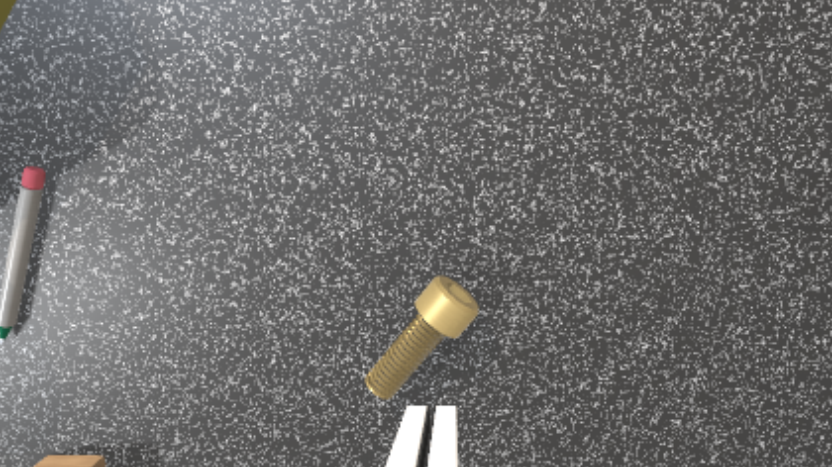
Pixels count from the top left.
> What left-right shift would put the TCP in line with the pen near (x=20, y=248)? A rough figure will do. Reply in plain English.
19 cm left, approximately.
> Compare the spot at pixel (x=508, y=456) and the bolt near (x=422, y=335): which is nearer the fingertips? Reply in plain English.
The bolt near (x=422, y=335) — that one's closer.
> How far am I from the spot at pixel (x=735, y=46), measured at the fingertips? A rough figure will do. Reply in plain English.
I'd put it at 19 cm.
